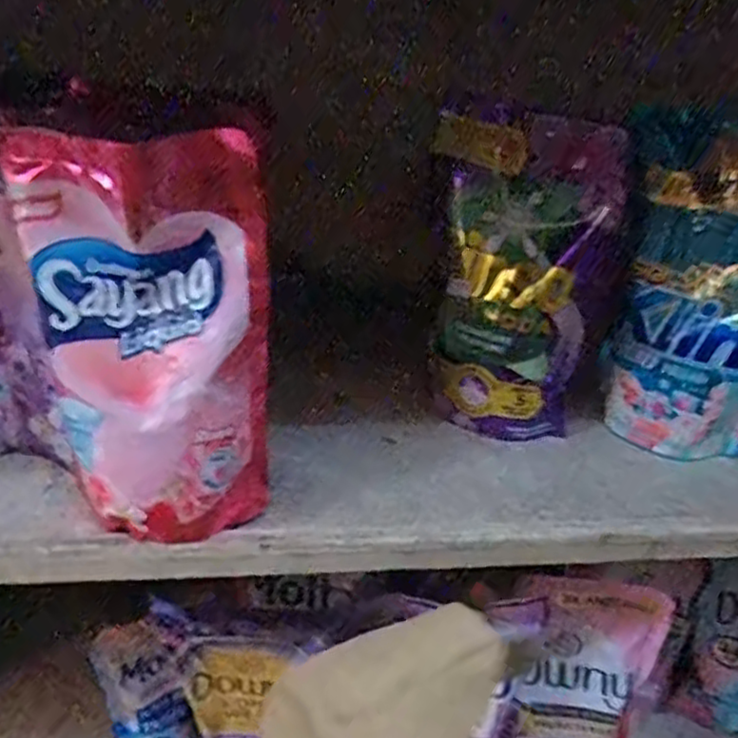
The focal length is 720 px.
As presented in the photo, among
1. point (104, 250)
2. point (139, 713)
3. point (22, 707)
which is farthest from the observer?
point (22, 707)

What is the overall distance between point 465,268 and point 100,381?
263 mm

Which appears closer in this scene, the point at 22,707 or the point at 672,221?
the point at 672,221

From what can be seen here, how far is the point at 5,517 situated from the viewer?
0.44 metres

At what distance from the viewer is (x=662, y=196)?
0.52m

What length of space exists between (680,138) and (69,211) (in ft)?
1.17

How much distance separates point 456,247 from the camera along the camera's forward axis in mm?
514

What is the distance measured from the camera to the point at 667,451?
54.1 cm

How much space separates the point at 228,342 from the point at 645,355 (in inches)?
12.14

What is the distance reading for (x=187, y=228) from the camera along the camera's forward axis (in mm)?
382

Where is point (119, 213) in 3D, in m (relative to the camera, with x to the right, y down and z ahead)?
(-0.128, -0.080, 0.370)

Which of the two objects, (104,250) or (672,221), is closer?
(104,250)

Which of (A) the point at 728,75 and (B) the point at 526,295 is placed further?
(B) the point at 526,295

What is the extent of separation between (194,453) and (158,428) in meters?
0.03

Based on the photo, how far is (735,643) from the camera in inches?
26.26

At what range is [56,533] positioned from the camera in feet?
1.38

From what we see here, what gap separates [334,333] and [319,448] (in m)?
0.09

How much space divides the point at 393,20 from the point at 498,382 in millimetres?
252

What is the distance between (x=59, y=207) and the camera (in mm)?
376

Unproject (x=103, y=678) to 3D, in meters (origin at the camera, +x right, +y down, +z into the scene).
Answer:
(-0.217, 0.253, 0.589)

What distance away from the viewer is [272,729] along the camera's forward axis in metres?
0.35

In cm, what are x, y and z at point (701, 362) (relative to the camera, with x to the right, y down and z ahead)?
(23.7, -0.4, 51.3)

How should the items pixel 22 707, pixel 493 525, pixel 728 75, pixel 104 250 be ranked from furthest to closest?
1. pixel 22 707
2. pixel 493 525
3. pixel 104 250
4. pixel 728 75
